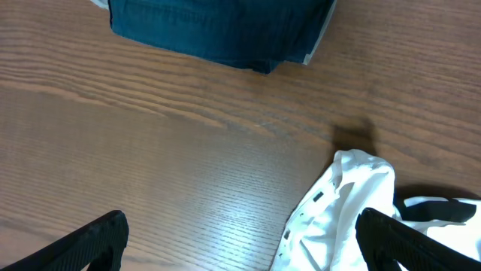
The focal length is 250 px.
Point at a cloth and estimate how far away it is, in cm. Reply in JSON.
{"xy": [246, 34], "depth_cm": 22.8}
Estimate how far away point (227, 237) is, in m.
0.302
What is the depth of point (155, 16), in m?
0.243
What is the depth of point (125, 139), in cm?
31.6
